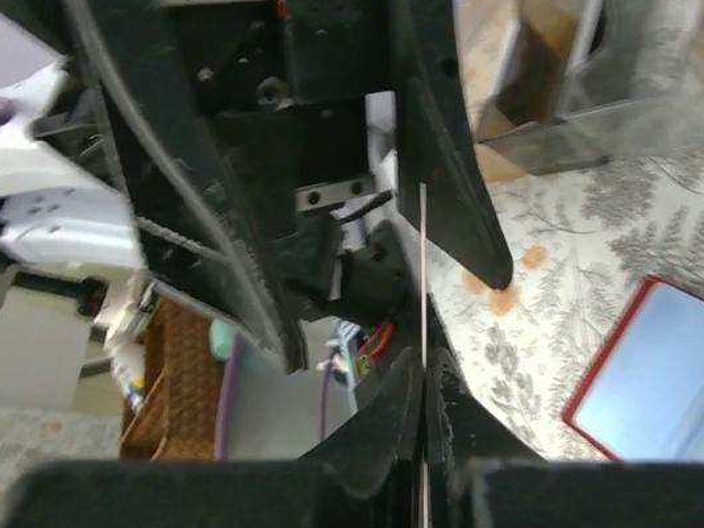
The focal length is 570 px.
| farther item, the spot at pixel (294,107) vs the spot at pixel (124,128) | the spot at pixel (294,107) |
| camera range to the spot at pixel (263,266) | 6 inches |
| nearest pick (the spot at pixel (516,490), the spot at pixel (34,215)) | the spot at pixel (516,490) |
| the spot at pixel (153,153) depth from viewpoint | 7 inches |
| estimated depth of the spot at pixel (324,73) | 8 inches |
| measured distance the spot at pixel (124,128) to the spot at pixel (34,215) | 13 inches |
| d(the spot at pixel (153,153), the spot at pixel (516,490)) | 6 inches |
